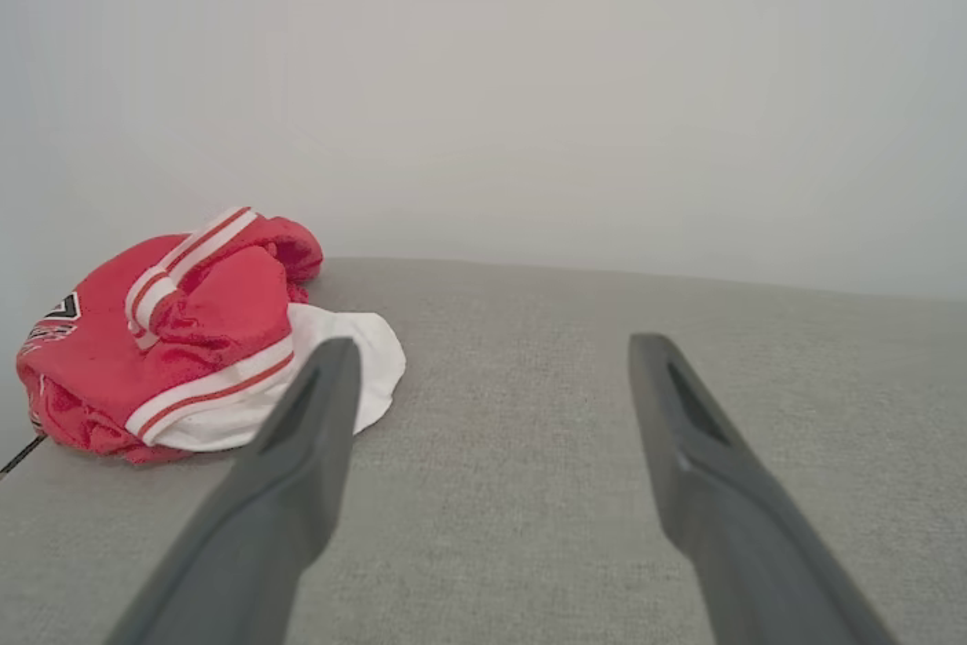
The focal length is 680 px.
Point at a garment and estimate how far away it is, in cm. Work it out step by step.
Position in the image: (160, 360)
Endpoints: (16, 363), (342, 313)
Span in the image = √((342 - 16)² + (363 - 313)²) = 330 px
True span ≈ 17.0 cm
Depth = focal length · true span / span in the image = 680 · 17.0 / 330 = 35.0 cm
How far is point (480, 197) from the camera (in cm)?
64.8
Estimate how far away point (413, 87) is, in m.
0.608
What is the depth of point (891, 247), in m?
0.643
